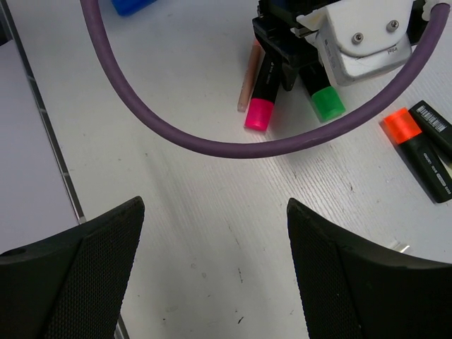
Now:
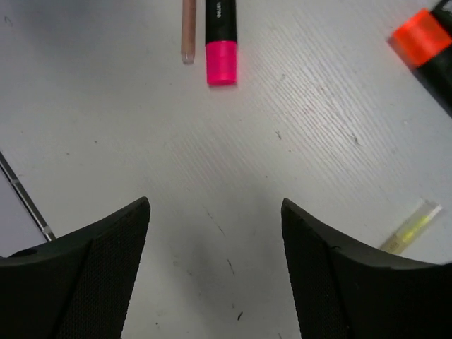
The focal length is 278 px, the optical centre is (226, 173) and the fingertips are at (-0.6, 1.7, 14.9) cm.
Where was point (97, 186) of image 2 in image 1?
[138, 191]
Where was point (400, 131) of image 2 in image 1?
[384, 187]
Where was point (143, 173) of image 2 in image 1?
[181, 186]
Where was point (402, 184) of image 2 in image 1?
[382, 226]
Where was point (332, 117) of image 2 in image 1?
[336, 168]
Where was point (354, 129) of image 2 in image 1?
[350, 180]
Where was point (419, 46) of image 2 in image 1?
[400, 130]
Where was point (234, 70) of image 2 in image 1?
[266, 122]
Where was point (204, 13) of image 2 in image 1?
[256, 78]
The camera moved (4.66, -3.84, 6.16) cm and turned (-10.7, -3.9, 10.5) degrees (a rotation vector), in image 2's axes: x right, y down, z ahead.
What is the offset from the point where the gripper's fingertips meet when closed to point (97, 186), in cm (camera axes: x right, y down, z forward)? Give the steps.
Match in image 1: (138, 191)
Lens distortion: small
Without the rotation = (138, 191) rotated by (10.7, 3.9, -10.5) degrees = (158, 153)
Shift in x = 158 - 97 = 61 px
Pixels from centre = 158 - 226 = -68 px
Depth = (focal length * move right - pixels from centre * move ahead) / shift = (278 * 4.66 - (-68) * 6.16) / 61 = (1295.48 - (-418.88)) / 61 = 1714.36 / 61 = 28.1 cm
Right of the camera = (x - centre x) * depth / focal length = (97 - 226) * 28.1 / 278 = -13.0 cm
Down from the camera = (y - centre y) * depth / focal length = (186 - 173) * 28.1 / 278 = 1.3 cm
Offset = (right, down, depth) - fingertips = (-13.0, 1.3, 28.1) - (-0.6, 1.7, 14.9) = (-12.4, -0.4, 13.2) cm
Would closing now pinch that exact spot? no
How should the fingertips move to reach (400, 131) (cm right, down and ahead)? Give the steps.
Match in image 1: (384, 187)
Lens distortion: small
Without the rotation = (384, 187) rotated by (10.7, 3.9, -10.5) degrees = (408, 102)
Shift in y = 102 - 131 = -29 px
Pixels from centre = 102 - 173 = -71 px
Depth = (focal length * move down - pixels from centre * move ahead) / shift = (278 * (-3.84) - (-71) * 6.16) / (-29) = (-1067.52 - (-437.36)) / (-29) = -630.16 / (-29) = 21.7 cm
Right of the camera ~ 13.8 cm
Down from the camera ~ -3.3 cm
Offset = (right, down, depth) - fingertips = (13.8, -3.3, 21.7) - (-0.6, 1.7, 14.9) = (14.4, -5.0, 6.8) cm
Would closing now pinch that exact spot? no
